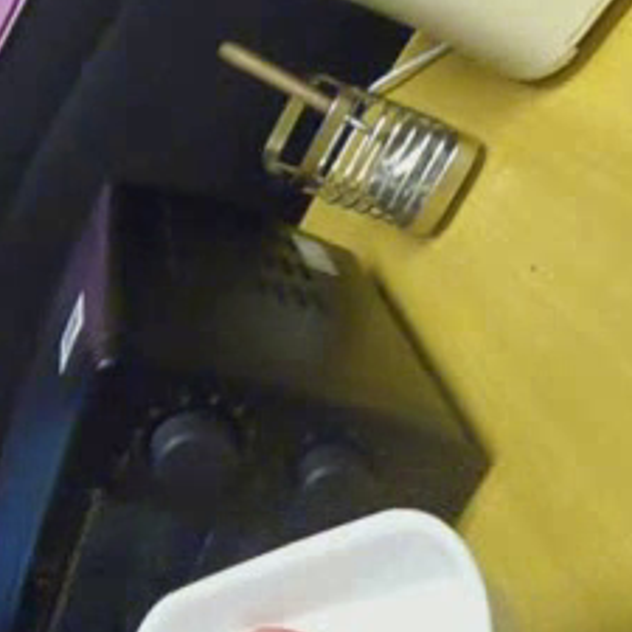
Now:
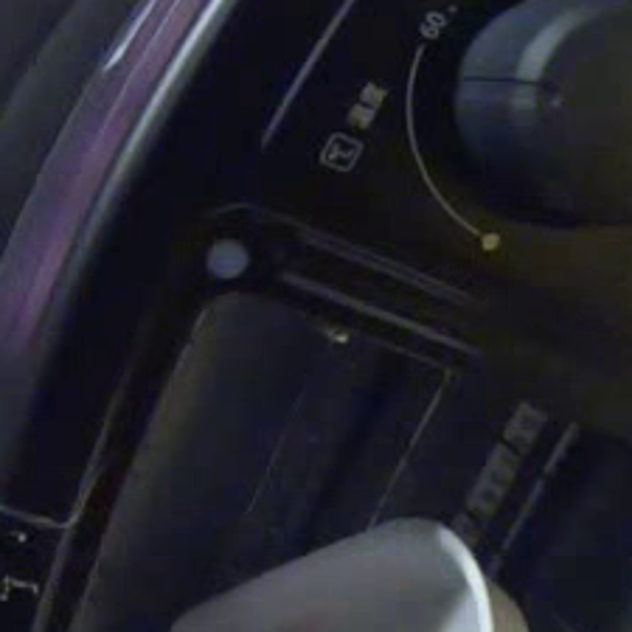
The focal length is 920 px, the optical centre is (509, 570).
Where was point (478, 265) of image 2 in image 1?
[174, 487]
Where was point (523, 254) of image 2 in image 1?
[190, 482]
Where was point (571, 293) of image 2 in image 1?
[211, 490]
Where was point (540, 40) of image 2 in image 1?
[169, 434]
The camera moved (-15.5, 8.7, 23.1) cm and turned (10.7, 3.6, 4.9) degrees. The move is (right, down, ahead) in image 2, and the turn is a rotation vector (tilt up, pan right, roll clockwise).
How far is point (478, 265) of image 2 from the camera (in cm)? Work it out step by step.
In image 1: (174, 487)
Lens distortion: too large to triangulate
Depth by eye ≈ 11.7 cm
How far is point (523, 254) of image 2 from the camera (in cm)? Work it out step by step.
In image 1: (190, 482)
Lens distortion: too large to triangulate
Depth by eye ≈ 11.9 cm
